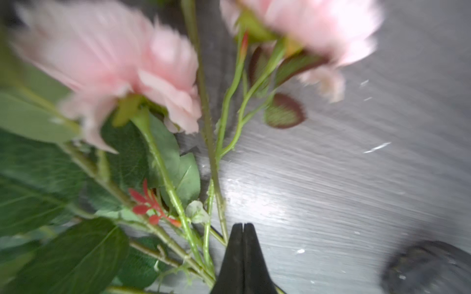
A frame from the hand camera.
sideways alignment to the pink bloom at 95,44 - Left: 46 mm.
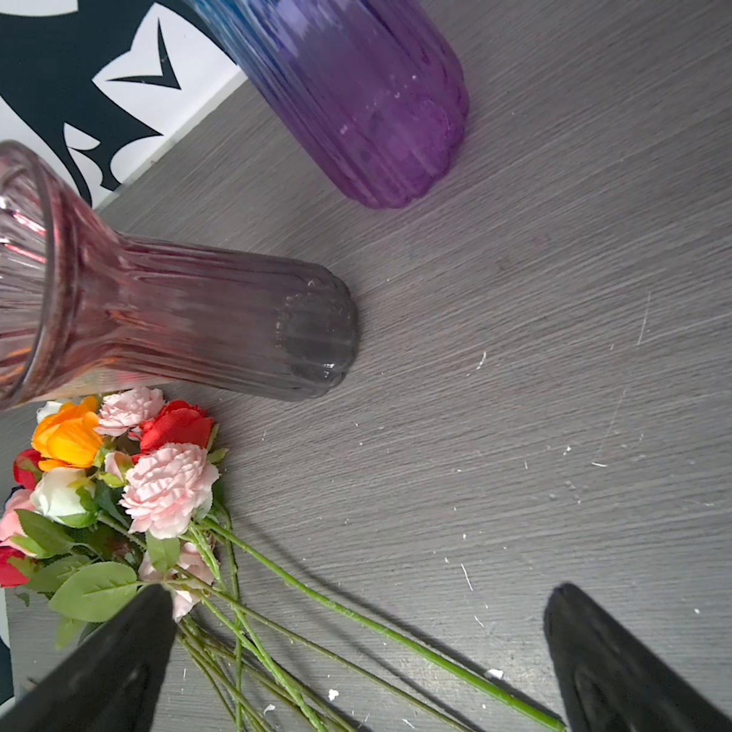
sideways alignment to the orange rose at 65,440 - Left: 278 mm.
